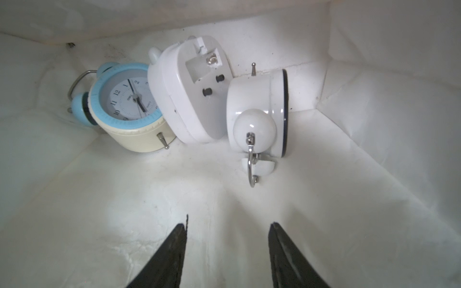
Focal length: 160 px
### Is the gripper more to the left than the cream-and-blue alarm clock at (119, 106) is? True or false?
False.

### Would the cream-and-blue alarm clock at (119, 106) remain out ahead of the end effector after it moves 230 millimetres forward? True or false?
False.

### In the wrist camera's image, what's the vertical gap between the cream-and-blue alarm clock at (119, 106) and the gripper's pointing direction, in millimeters? A rough figure will do. Write numbers in words.
Up by forty-four millimetres.

